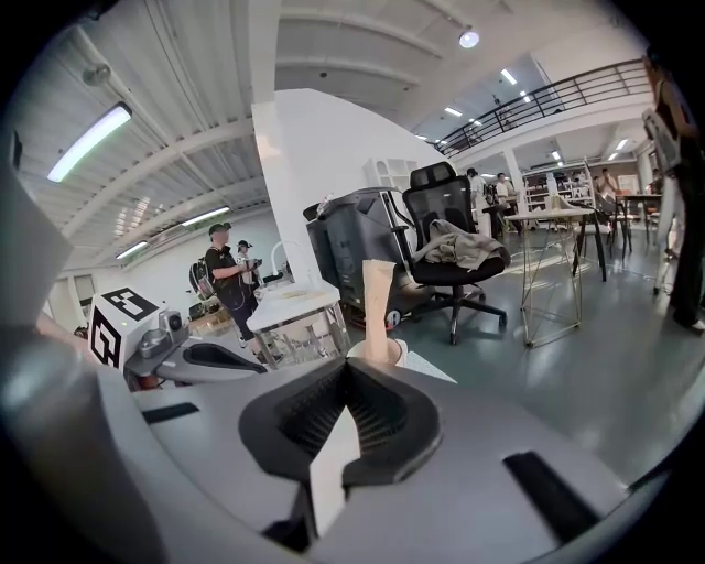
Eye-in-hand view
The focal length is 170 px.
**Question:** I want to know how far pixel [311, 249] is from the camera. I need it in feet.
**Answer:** 4.7 feet

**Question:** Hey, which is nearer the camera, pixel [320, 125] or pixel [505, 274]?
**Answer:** pixel [505, 274]

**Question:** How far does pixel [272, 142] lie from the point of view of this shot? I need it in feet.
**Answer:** 3.9 feet

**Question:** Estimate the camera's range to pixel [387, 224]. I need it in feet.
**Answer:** 3.8 feet

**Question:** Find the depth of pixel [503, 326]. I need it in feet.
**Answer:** 2.7 feet

